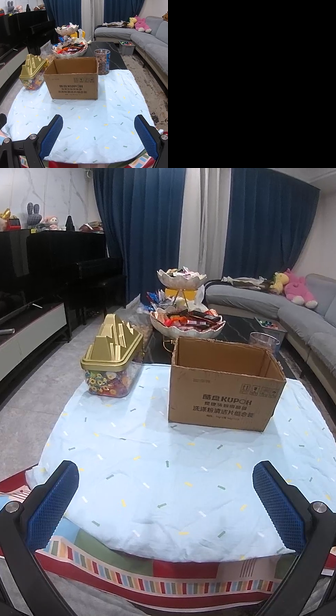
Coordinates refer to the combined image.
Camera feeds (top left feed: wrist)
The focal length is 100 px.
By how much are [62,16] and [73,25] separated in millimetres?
2097

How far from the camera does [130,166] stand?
0.730 ft

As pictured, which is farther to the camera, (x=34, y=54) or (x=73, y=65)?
(x=34, y=54)

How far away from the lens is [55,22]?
243.4 centimetres

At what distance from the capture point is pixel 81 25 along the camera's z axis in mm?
2427

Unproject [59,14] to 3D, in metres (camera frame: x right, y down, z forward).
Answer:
(-0.733, -1.856, 2.257)

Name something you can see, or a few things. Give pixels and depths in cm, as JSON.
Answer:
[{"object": "gold lid", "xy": [33, 75], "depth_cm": 52.9}, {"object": "light blue cloth", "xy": [80, 118], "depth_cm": 40.8}, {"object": "grey bin", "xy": [126, 47], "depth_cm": 169.9}, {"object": "open cardboard box", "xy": [73, 78], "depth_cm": 41.1}]

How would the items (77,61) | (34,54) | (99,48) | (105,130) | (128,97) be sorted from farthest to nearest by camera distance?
1. (34,54)
2. (99,48)
3. (77,61)
4. (128,97)
5. (105,130)

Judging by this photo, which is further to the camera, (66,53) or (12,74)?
(12,74)

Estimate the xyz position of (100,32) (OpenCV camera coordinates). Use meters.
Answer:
(0.305, -1.054, 1.898)

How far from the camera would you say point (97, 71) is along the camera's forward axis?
0.397 m

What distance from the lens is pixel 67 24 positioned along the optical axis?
2.412 meters

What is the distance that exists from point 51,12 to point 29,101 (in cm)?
282.5

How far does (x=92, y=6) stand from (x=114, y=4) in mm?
580

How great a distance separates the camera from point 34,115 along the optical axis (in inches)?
17.18

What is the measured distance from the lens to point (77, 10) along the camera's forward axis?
2.171m

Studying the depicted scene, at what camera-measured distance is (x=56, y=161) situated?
274 millimetres

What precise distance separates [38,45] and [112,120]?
2299 mm
